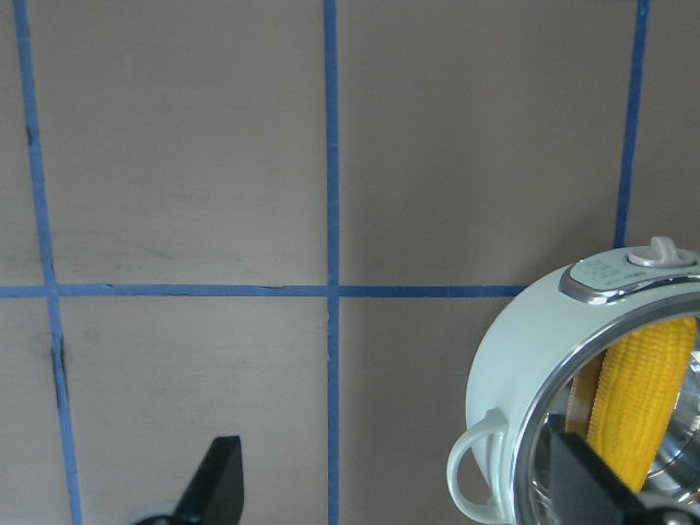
The z-distance from the camera to the surface at <30, 480> is 0.461 m.
From the lens, the surface at <160, 497> is about 0.465 m away.
The camera sees the surface at <650, 37> at a depth of 0.394 m.
Looking through the camera, the surface at <216, 106> is about 0.402 m away.
The depth of the surface at <182, 190> is 0.414 m.
